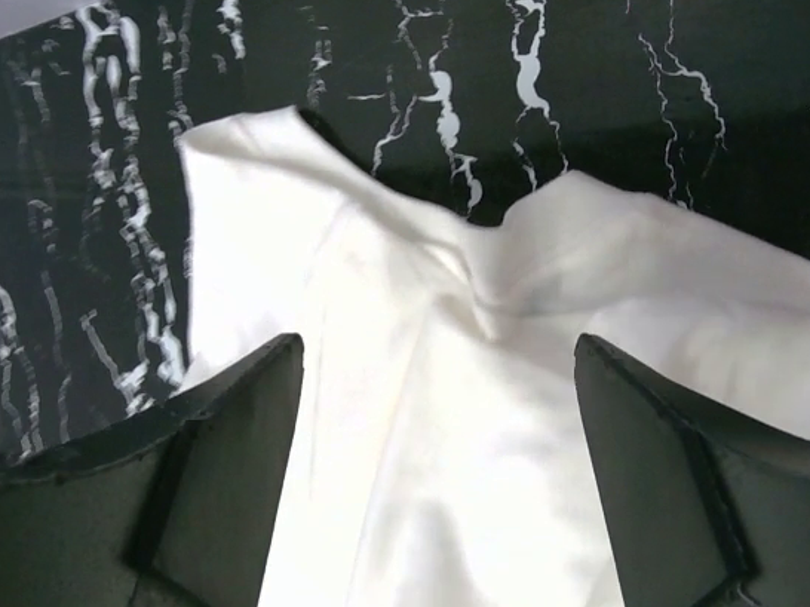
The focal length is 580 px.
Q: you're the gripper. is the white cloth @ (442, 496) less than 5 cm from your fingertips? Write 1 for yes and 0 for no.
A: 0
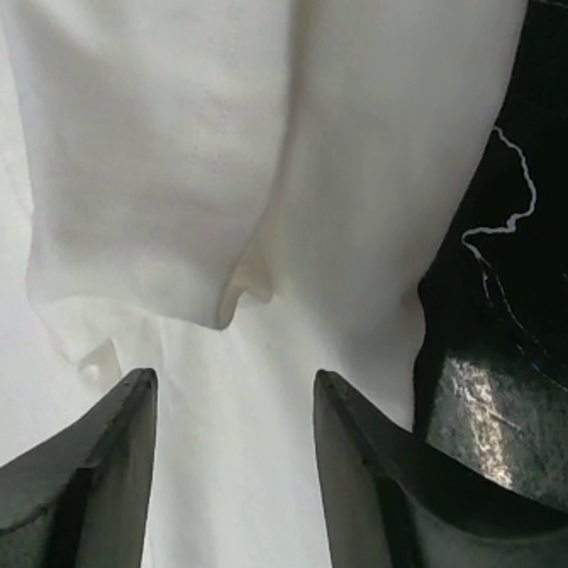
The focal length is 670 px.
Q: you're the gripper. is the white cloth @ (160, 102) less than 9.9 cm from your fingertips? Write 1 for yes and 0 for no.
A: 1
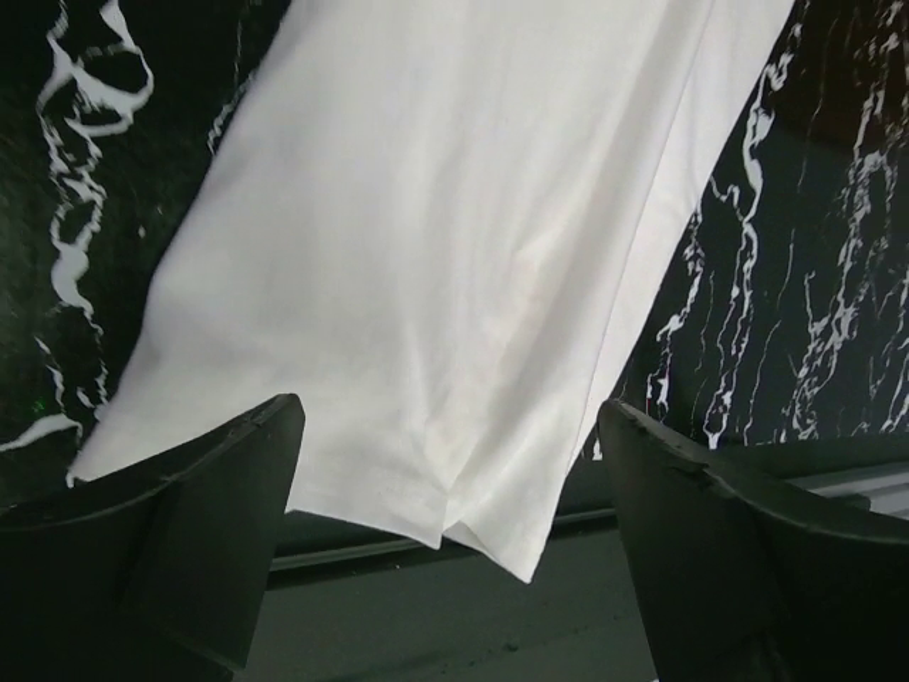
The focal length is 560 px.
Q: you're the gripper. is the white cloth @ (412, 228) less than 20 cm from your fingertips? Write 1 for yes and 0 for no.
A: 1
